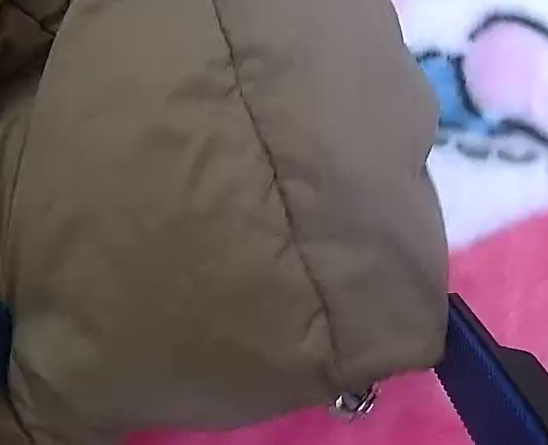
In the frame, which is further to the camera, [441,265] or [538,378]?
[441,265]

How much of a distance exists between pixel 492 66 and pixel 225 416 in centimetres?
13.3

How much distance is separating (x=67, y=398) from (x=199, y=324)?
3.2cm

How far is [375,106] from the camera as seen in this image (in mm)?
101

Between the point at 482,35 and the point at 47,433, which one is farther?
the point at 482,35

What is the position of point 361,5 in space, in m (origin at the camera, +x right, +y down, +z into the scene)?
(0.021, -0.048, 0.108)

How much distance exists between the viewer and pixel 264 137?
0.095m

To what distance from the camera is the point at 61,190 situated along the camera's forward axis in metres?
0.095

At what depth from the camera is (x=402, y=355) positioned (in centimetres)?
10.2

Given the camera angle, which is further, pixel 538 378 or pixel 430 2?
pixel 430 2

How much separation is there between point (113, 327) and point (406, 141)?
0.225ft

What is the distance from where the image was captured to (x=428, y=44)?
0.523 feet

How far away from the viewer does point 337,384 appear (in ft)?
0.325

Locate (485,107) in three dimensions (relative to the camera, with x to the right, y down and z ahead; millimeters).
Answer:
(68, -34, 151)

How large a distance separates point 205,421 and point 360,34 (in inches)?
3.47

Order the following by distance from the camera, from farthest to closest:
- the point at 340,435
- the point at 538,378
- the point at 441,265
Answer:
the point at 340,435 → the point at 441,265 → the point at 538,378

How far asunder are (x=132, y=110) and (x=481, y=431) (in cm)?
9.2

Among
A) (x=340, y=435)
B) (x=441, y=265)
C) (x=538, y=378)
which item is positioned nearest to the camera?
(x=538, y=378)

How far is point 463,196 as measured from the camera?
14.3 cm

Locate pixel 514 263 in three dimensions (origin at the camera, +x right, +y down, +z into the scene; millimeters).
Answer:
(71, 13, 139)

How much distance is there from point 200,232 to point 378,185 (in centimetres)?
3.5

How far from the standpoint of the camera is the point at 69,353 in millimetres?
94

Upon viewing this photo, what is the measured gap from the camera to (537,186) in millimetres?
143
